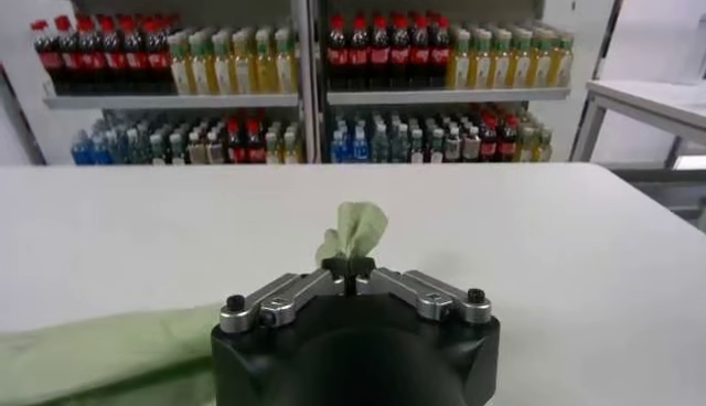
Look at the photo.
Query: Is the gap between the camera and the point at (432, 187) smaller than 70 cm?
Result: Yep.
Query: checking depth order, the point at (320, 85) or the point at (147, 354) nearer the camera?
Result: The point at (147, 354).
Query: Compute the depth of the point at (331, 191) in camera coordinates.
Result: Approximately 48 cm.
